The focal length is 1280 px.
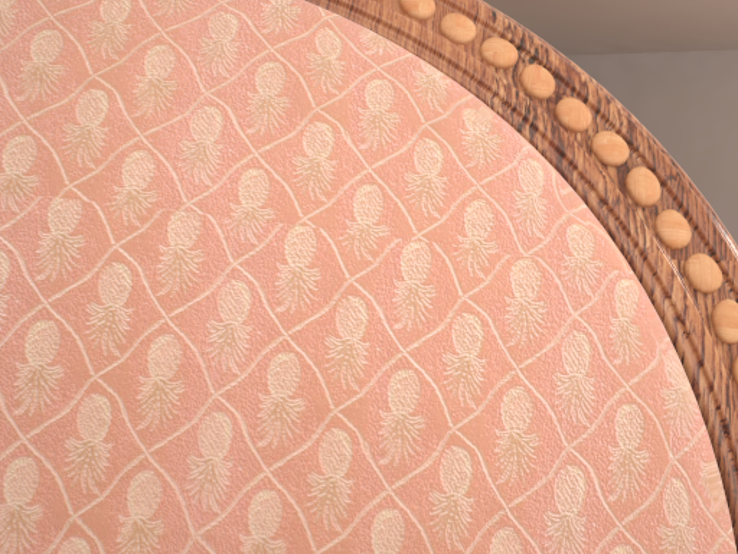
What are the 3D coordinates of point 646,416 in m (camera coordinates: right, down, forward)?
(0.06, 0.03, 0.28)

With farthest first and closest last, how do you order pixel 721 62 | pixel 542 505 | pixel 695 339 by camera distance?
1. pixel 721 62
2. pixel 695 339
3. pixel 542 505

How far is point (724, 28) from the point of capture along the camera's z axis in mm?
14129

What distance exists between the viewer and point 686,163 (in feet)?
51.1

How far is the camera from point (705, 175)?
15.4m

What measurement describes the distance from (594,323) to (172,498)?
101mm

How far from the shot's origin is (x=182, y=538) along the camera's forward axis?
0.90ft

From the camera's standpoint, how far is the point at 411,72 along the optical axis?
0.31 metres

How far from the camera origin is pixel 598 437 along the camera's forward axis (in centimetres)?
28

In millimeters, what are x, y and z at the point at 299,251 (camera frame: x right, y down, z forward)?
(-15, -6, 286)

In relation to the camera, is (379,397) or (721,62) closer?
(379,397)

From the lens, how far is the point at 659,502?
28 cm

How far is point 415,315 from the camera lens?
0.93 feet

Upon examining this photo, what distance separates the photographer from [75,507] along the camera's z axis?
0.28m

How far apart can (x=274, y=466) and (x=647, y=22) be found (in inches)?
576

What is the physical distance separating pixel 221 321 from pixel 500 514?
0.24ft

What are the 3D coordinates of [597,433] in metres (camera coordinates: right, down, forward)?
(0.05, 0.03, 0.28)

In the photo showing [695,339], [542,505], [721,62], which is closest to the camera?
[542,505]

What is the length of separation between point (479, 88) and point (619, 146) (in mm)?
38

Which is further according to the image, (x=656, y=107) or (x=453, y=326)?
(x=656, y=107)

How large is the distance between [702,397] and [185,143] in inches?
5.3

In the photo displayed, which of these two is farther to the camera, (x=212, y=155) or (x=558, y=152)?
(x=558, y=152)

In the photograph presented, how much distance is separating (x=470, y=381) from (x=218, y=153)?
8 cm
